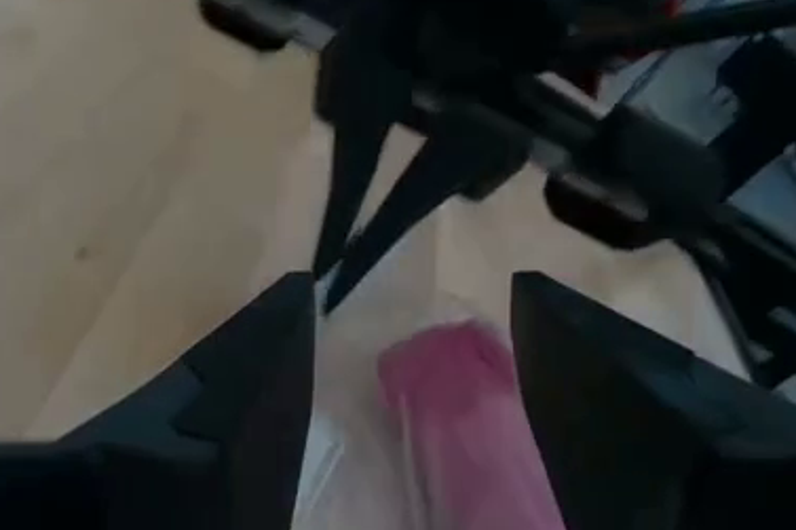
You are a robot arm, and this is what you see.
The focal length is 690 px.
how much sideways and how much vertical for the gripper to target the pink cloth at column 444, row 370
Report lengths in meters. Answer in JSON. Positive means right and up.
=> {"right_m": 0.030, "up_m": -0.118}
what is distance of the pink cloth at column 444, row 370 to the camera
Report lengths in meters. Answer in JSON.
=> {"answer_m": 0.290}
